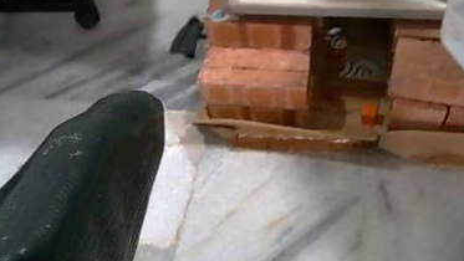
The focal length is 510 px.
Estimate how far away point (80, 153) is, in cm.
7.0
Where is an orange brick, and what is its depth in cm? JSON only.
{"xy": [409, 114], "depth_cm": 88.1}
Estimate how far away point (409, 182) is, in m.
0.909
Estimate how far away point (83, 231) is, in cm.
6.5
